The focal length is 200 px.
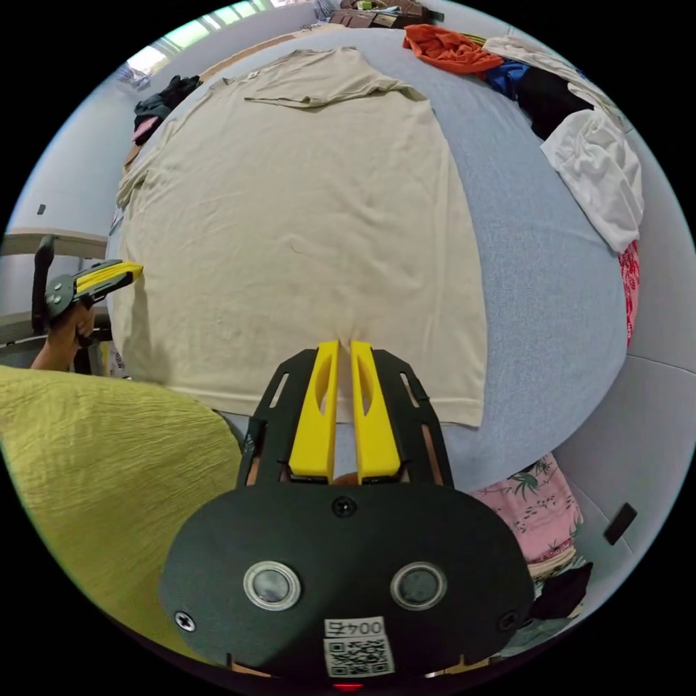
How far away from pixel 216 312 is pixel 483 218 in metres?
0.38

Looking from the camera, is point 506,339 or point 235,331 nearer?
point 506,339

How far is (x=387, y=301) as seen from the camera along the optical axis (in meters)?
0.21

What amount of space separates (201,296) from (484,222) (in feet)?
1.31

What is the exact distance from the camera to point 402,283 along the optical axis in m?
0.21

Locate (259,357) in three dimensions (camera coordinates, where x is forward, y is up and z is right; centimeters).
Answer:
(24.2, -0.5, -11.4)

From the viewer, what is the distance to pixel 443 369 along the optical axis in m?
0.21

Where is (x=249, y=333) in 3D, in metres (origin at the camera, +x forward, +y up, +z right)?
(0.240, 0.025, -0.129)

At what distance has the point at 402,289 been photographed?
209 mm

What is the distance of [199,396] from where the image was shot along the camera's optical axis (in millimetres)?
264

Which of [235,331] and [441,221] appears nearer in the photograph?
[441,221]

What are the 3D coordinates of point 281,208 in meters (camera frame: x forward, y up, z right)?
(0.215, 0.189, -0.089)

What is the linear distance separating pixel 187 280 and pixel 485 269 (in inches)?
16.50

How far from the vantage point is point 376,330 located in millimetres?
218

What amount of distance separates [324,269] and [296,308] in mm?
55

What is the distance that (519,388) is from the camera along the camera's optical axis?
0.20 metres

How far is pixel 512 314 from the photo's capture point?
0.20 m

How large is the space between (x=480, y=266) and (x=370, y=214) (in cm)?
14.2

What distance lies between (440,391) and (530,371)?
13.4 cm

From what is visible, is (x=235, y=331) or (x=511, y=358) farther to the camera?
(x=235, y=331)

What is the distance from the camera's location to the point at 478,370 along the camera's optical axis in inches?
8.11
